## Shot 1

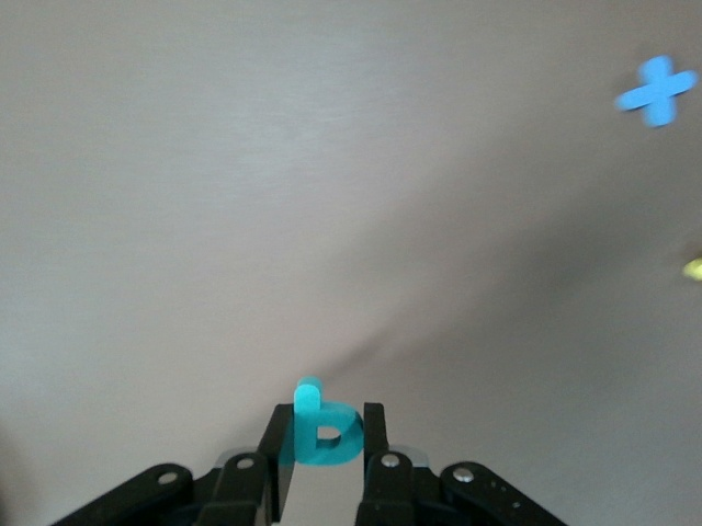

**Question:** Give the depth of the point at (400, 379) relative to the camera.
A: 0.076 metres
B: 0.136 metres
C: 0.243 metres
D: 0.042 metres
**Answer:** C: 0.243 metres

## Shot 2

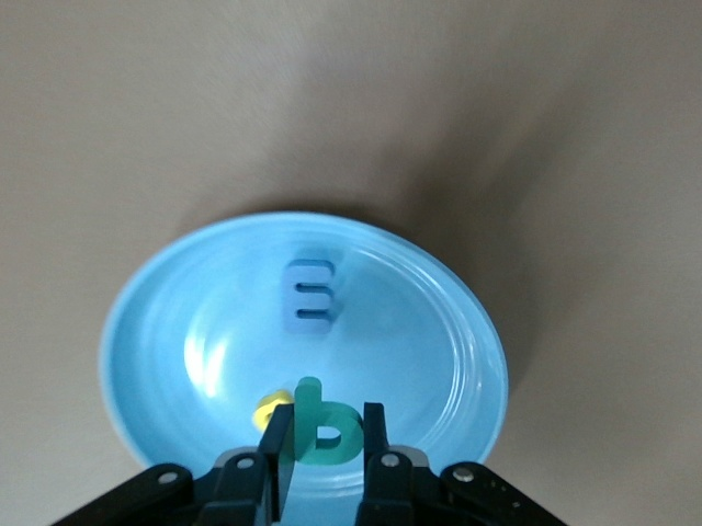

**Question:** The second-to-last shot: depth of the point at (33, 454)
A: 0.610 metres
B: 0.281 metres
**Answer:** B: 0.281 metres

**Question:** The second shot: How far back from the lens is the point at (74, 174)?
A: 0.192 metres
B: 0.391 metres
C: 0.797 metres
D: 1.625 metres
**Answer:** A: 0.192 metres

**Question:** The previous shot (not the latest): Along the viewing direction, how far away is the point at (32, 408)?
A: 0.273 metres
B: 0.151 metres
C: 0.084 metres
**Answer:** A: 0.273 metres

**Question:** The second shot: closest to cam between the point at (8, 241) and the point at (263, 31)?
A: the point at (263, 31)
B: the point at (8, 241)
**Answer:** A: the point at (263, 31)

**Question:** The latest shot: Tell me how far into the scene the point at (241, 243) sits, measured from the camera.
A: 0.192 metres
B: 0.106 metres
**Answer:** A: 0.192 metres

